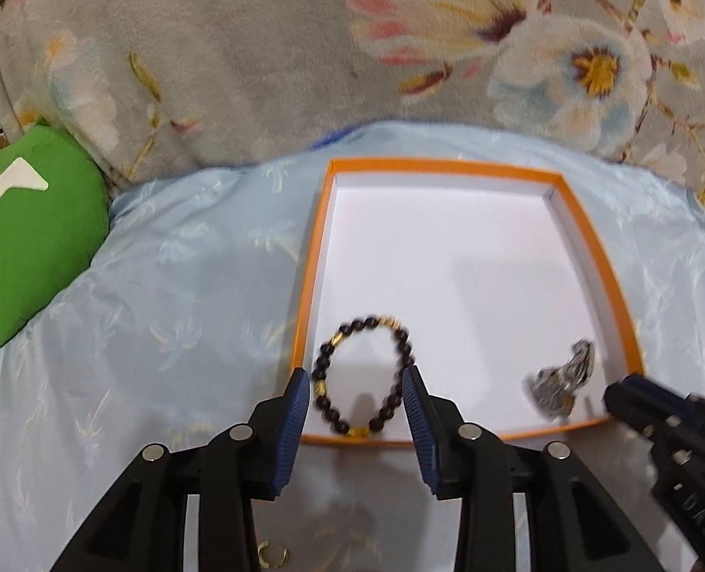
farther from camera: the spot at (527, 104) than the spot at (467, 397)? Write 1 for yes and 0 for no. 1
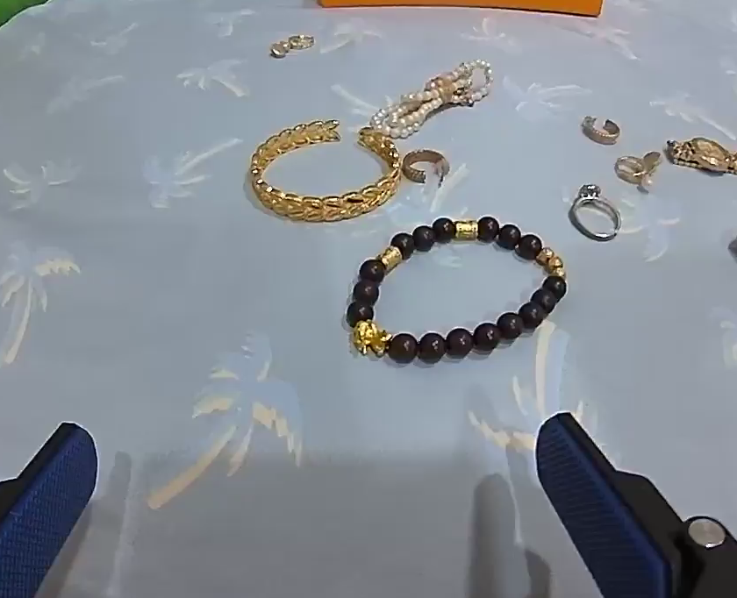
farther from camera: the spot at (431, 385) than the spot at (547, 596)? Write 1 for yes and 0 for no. 1
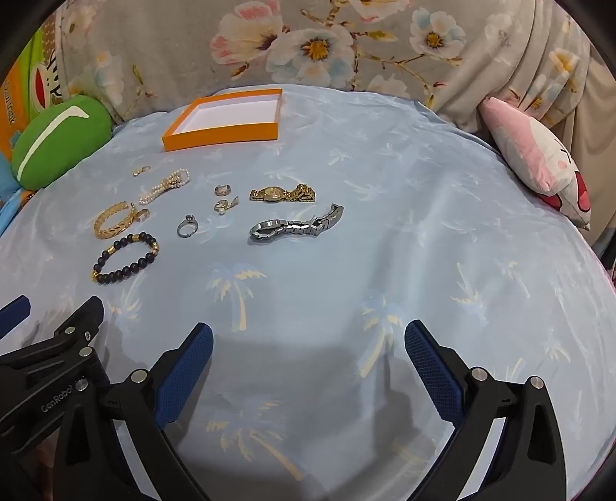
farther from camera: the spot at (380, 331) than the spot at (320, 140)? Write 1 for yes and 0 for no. 0
